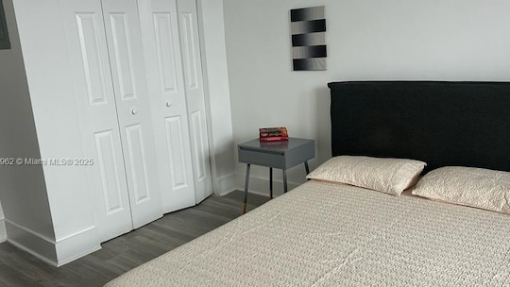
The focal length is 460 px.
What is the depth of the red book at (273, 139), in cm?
347.4
